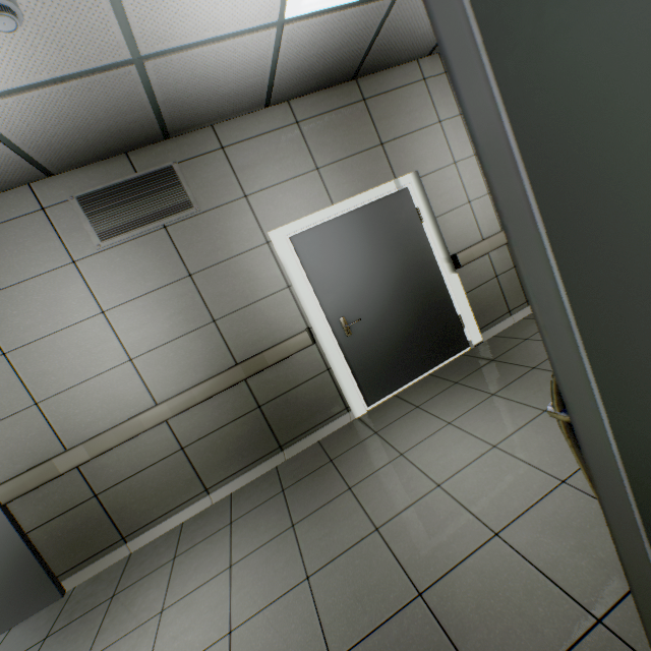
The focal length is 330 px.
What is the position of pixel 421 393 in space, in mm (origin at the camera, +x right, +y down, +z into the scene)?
(1032, 727, 3496)

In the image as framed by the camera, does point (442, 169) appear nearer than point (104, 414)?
No

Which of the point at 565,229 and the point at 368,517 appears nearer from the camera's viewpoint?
the point at 565,229

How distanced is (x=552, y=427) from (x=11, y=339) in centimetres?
428

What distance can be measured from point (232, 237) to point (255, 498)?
8.14 feet

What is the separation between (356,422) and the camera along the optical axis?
351cm

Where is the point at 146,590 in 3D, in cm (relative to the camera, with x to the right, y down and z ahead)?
(-136, 201, 247)

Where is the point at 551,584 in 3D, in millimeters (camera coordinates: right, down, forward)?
(975, 1115, 1402)

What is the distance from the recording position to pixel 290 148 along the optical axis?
3322 mm

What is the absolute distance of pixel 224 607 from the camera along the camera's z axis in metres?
2.02

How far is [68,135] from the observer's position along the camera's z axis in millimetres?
2398

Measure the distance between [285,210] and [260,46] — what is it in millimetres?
1282

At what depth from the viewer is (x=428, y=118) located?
374 cm

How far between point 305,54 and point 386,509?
3578 mm

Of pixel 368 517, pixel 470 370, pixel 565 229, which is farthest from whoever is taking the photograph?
pixel 470 370

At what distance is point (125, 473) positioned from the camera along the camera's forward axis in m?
3.03

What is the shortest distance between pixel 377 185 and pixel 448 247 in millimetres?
1111

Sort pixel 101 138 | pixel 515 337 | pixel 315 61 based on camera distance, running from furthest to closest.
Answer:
pixel 515 337
pixel 315 61
pixel 101 138

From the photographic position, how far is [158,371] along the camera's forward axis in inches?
121

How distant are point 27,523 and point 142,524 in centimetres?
91

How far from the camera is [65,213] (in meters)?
2.82

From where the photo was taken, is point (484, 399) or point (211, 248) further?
point (211, 248)

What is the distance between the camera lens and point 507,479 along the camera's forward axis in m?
2.00
